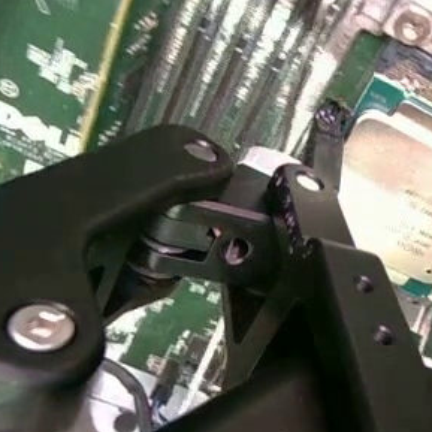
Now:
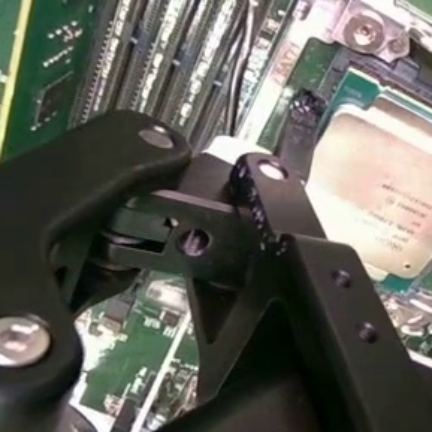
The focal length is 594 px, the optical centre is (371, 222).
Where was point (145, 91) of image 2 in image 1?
[207, 76]
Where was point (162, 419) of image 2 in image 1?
[200, 378]
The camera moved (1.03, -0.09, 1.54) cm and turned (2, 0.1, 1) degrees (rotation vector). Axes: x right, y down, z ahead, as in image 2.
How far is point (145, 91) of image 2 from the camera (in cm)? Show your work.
In image 1: (207, 76)
Lens distortion: small
Corrected for the turn = (207, 76) rotated by (-2, -0.1, -1) degrees = (205, 101)
Shift in x = 205 - 145 = 60 px
Pixels from centre = 205 - 371 = -166 px
Depth = (focal length * move right - pixels from centre * move ahead) / shift = (594 * 1.03 - (-166) * 1.54) / 60 = (611.82 - (-255.64)) / 60 = 867.46 / 60 = 14.5 cm
